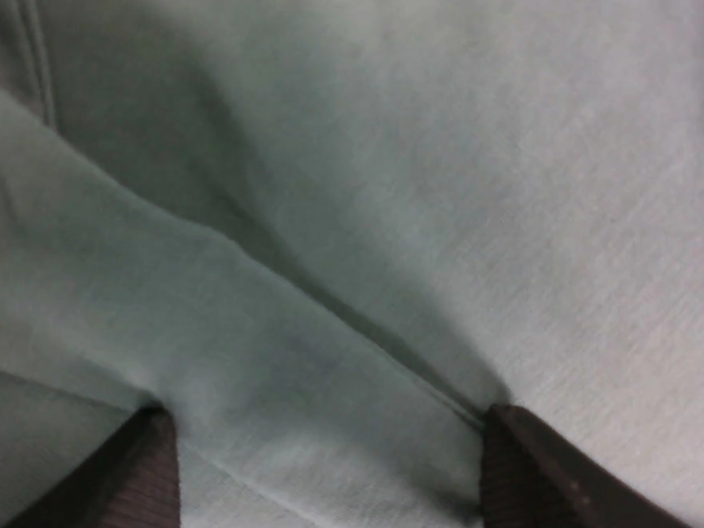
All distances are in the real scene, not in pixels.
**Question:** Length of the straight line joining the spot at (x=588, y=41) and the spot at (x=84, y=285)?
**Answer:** They're about 8.2 cm apart.

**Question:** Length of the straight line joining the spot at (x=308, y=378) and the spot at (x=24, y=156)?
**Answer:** They're about 5.6 cm apart.

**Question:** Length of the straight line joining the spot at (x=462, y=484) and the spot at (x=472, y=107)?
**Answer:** They're about 6.4 cm apart.

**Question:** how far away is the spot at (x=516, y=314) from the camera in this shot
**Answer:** The spot at (x=516, y=314) sits about 11.9 cm away.

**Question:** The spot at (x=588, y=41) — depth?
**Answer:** That's 10.8 cm.

